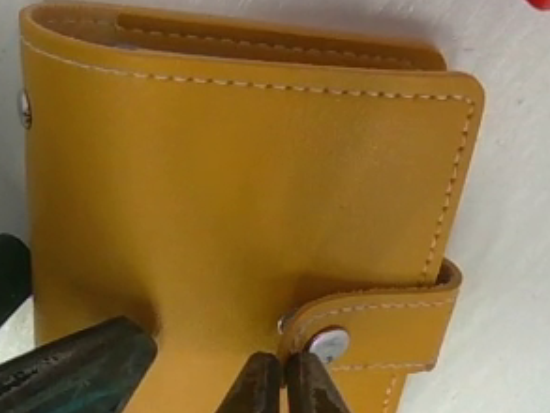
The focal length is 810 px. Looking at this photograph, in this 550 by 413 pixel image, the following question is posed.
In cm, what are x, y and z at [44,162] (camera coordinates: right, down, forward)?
(-3.9, -0.7, 14.1)

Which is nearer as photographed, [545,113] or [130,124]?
[130,124]

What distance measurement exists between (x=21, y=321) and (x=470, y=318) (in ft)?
0.321

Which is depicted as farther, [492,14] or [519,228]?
[519,228]

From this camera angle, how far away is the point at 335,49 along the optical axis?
0.476ft

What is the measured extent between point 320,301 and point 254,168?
0.028 metres

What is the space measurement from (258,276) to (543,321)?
7.3cm

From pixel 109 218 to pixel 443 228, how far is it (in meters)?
0.059

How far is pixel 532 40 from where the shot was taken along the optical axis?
0.483 ft

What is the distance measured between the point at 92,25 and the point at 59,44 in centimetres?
1.3

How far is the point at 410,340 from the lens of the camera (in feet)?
0.510

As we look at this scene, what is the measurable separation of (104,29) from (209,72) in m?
0.024

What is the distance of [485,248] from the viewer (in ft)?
0.556

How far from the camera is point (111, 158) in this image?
13.4 centimetres

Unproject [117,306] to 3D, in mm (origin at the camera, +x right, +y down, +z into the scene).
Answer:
(-29, 19, 150)

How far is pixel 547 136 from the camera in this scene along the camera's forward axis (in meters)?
0.157

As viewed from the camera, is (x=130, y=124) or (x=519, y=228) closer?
(x=130, y=124)

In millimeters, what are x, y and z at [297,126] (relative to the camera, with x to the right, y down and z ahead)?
(4, -13, 133)

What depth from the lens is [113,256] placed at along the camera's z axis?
144 millimetres

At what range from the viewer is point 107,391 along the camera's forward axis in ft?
0.454

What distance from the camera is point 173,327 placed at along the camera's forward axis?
0.151 meters
